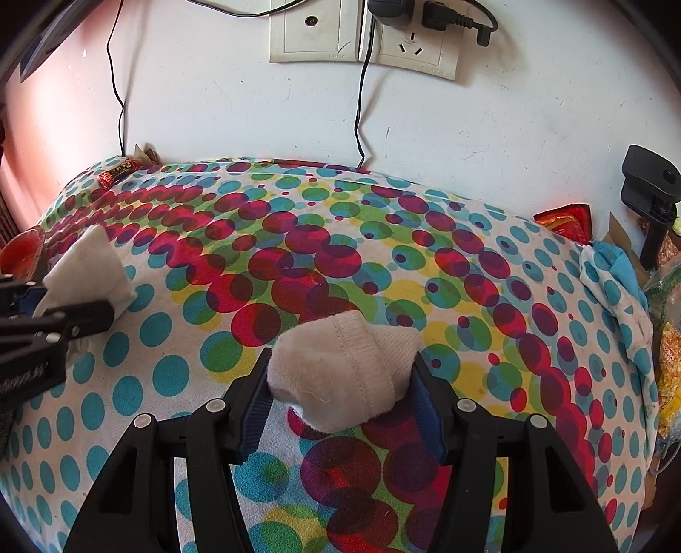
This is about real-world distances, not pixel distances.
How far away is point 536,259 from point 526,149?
0.107 meters

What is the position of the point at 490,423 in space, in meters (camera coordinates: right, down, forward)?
(0.046, 0.041, 0.063)

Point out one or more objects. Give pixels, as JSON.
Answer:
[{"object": "black stand", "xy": [651, 200]}]

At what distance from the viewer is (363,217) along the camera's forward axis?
0.197m

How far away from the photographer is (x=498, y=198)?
0.225 metres

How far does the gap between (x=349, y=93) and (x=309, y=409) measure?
24.1cm

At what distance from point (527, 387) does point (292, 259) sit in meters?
0.166

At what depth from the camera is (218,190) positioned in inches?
8.65

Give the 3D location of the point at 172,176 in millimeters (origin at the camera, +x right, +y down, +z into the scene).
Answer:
(-199, -135, 245)

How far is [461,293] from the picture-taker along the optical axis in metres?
0.155

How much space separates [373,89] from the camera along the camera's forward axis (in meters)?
0.180

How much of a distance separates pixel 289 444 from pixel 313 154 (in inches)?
10.01

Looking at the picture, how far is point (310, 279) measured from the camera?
0.156 metres

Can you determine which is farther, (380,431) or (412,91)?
(412,91)

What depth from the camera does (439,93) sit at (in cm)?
16.7

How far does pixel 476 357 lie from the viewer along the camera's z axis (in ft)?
0.416

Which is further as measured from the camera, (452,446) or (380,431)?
(380,431)

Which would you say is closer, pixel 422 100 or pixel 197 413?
pixel 197 413
